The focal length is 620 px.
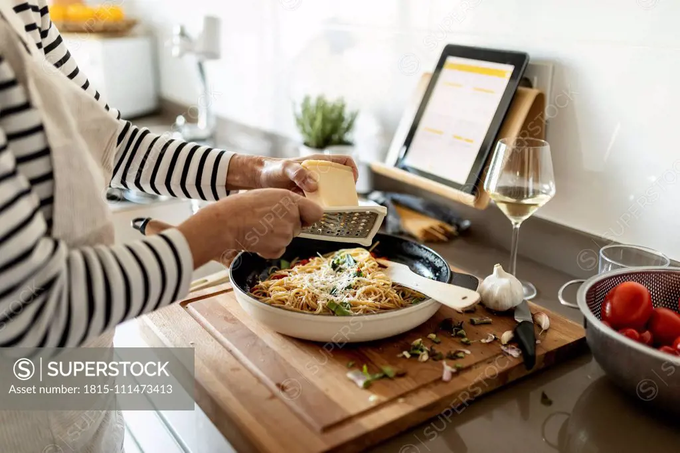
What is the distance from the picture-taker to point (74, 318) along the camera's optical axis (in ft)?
2.01

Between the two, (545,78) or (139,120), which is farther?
(139,120)

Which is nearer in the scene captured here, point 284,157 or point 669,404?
point 669,404

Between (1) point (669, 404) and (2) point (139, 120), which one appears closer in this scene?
(1) point (669, 404)

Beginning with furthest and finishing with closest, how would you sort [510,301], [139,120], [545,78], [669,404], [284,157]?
1. [139,120]
2. [284,157]
3. [545,78]
4. [510,301]
5. [669,404]

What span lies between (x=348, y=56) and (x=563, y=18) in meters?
0.66

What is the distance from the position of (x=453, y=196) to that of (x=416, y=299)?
14.4 inches

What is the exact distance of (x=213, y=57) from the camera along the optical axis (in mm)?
2006

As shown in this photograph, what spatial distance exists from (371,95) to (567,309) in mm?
786

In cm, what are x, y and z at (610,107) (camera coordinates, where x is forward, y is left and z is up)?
(111, -49, 21)

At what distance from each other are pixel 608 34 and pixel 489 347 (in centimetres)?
60

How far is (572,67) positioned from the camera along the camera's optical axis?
116cm

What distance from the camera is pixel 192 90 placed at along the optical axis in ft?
8.00

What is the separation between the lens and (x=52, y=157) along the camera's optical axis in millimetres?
660

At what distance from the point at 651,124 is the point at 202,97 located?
150 cm

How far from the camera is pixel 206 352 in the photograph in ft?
3.00

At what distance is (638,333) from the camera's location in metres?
0.85

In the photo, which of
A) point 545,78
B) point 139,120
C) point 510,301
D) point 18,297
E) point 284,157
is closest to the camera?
point 18,297

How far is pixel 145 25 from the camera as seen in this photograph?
271cm

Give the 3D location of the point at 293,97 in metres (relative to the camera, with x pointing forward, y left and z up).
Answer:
(1.93, 0.14, 0.40)

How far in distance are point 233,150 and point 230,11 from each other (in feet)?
1.55

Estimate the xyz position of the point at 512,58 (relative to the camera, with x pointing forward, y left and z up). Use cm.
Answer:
(122, -34, 33)

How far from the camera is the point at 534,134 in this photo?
1228mm
